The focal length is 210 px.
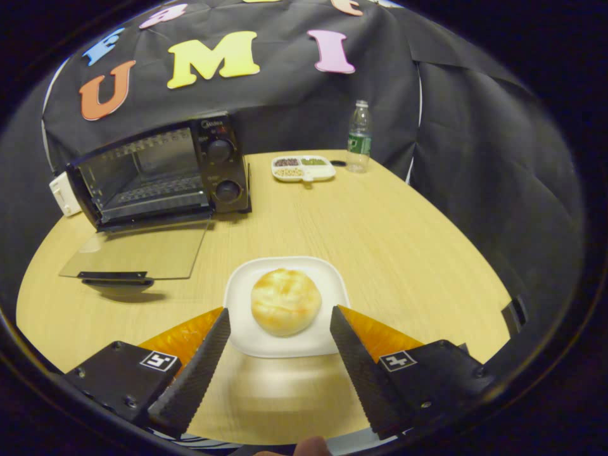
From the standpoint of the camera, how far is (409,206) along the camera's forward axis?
1.280 feet

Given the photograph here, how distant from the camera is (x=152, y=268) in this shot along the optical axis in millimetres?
239

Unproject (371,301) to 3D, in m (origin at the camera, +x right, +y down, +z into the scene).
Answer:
(0.084, 0.099, 0.222)

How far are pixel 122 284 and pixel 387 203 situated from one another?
1.560ft

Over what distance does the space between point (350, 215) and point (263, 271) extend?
0.645 feet

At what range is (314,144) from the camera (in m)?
0.760

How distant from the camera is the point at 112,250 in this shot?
0.253m

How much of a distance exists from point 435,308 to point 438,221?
22.1 centimetres

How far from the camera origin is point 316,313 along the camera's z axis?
7.62 inches

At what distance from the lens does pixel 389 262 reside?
0.892ft

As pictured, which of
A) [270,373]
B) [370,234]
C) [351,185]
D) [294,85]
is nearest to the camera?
[270,373]

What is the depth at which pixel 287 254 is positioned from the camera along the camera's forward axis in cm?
28.2

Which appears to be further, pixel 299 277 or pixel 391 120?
pixel 391 120

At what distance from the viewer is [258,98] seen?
596 mm

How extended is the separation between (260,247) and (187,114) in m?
0.689

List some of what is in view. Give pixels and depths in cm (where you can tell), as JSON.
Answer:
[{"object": "white square plate", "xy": [316, 279]}, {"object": "divided snack dish", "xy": [303, 168], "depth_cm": 49.4}, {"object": "water bottle", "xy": [358, 136]}, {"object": "black electric oven", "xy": [161, 170], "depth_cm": 41.4}, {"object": "golden bun", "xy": [285, 301], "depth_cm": 17.6}, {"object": "wooden table", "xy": [380, 228], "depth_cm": 33.4}]

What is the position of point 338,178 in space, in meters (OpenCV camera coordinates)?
(0.086, -0.135, 0.479)

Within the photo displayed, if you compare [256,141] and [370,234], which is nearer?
[370,234]
